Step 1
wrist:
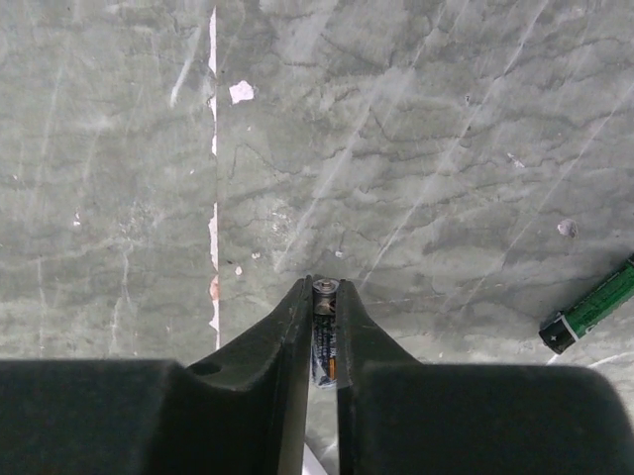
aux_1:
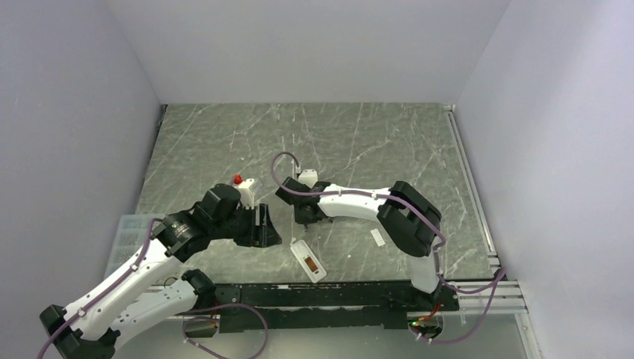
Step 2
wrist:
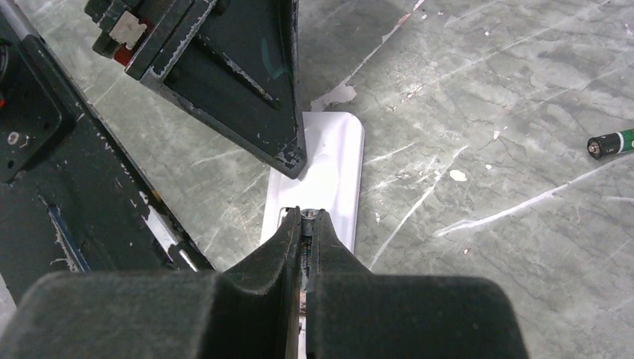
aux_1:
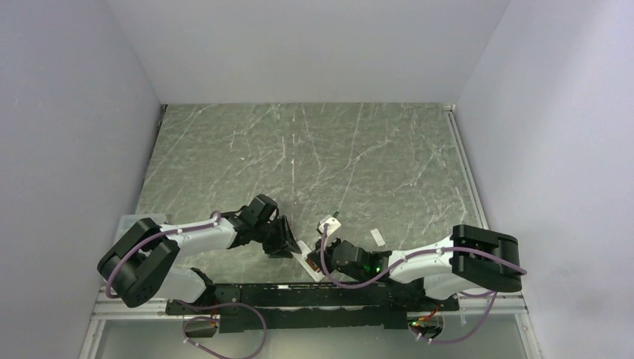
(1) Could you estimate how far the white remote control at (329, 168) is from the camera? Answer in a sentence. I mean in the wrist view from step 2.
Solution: The camera is separated from the white remote control at (329, 168) by 167 millimeters.
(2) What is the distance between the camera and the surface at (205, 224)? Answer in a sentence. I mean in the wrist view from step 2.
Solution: The surface at (205, 224) lies at roughly 200 millimeters from the camera.
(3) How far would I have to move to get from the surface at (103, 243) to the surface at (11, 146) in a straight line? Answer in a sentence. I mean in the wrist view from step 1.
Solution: The surface at (11, 146) lies at a distance from the surface at (103, 243) of about 42 millimeters.
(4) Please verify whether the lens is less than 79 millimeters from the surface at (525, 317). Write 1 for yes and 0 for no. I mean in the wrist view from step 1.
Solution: 0
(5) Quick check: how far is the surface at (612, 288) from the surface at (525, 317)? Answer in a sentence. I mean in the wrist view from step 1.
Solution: The segment joining the surface at (612, 288) and the surface at (525, 317) has a length of 29 millimeters.
